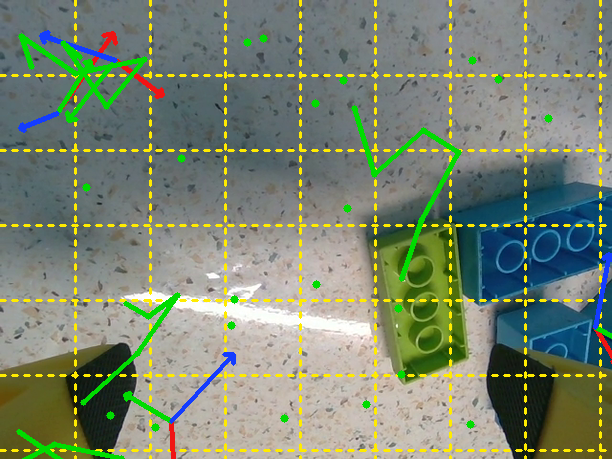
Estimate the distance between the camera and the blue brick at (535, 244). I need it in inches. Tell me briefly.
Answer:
About 5.8 inches.
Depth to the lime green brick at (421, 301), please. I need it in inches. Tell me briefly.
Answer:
Depth: 6.0 inches.
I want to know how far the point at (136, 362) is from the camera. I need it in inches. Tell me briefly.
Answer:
5.4 inches, roughly.
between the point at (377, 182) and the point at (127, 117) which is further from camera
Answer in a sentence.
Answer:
I'd go with the point at (377, 182).
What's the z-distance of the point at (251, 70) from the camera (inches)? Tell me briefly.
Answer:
About 4.7 inches from the camera.
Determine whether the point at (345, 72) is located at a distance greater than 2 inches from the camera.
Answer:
Yes
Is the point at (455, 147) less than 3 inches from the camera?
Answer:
No
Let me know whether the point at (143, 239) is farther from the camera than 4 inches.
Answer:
Yes
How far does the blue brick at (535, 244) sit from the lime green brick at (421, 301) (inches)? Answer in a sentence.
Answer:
That's roughly 2.0 inches.
